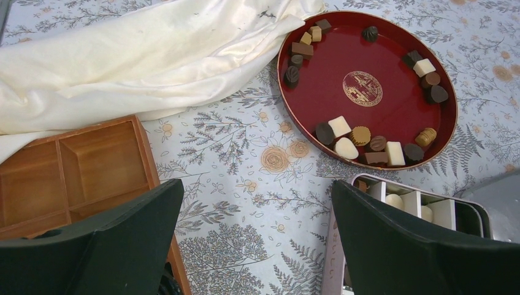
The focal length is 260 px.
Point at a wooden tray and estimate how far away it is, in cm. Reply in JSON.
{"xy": [81, 170], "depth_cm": 32.8}
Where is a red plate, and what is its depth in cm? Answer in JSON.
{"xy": [351, 61], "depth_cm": 45.7}
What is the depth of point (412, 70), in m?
0.47
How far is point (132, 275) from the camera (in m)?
0.09
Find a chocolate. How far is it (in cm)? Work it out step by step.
Pixel: (291, 77)
Opposite edges: (291, 66), (291, 88)
Apparent size = 88 - 66 = 22 px
Physical size: about 3.5 cm
Depth = focal length * physical size / apparent size = 260 * 3.5 / 22 = 41.4 cm
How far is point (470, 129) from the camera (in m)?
0.44
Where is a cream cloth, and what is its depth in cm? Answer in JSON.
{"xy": [165, 58], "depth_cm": 37.5}
